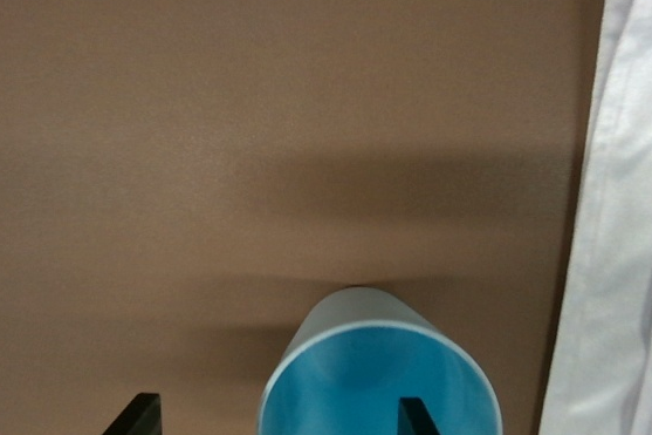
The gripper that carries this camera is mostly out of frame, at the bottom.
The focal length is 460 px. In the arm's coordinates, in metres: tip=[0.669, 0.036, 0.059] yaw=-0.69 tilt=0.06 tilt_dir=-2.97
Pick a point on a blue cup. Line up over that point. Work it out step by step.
Blue cup: pixel (363, 353)
Where the gripper would land: (279, 422)
Gap right in the picture ≈ 0.036 m
Gap up in the picture ≈ 0.002 m
Picture right, in the arm's axes = (cos(yaw), sin(yaw)) = (cos(-0.69), sin(-0.69)) = (0.771, -0.637)
Picture up, in the arm's axes = (-sin(yaw), cos(yaw)) = (0.637, 0.771)
Move = gap right × picture right + gap up × picture up = 0.036 × (0.771, -0.637) + 0.002 × (0.637, 0.771) = (0.029, -0.021) m
Target = tip + move = (0.669, 0.036) + (0.029, -0.021) = (0.698, 0.015) m
Length of the move = √(0.029² + (-0.021)²) = 0.036 m
Lined up already (within 0.02 m)? 0.036 ≥ 0.02, so no
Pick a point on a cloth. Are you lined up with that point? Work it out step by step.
Cloth: pixel (610, 421)
Where the gripper would land: (279, 422)
Gap right in the picture ≈ 0.157 m
Gap up in the picture ≈ -0.034 m
Picture right, in the arm's axes = (cos(yaw), sin(yaw)) = (cos(-0.69), sin(-0.69)) = (0.771, -0.637)
Picture up, in the arm's axes = (-sin(yaw), cos(yaw)) = (0.637, 0.771)
Move = gap right × picture right + gap up × picture up = 0.157 × (0.771, -0.637) + (-0.034) × (0.637, 0.771) = (0.099, -0.126) m
Target = tip + move = (0.669, 0.036) + (0.099, -0.126) = (0.768, -0.090) m
Length of the move = √(0.099² + (-0.126)²) = 0.160 m
Lined up (within 0.02 m)? 0.160 ≥ 0.02, so no
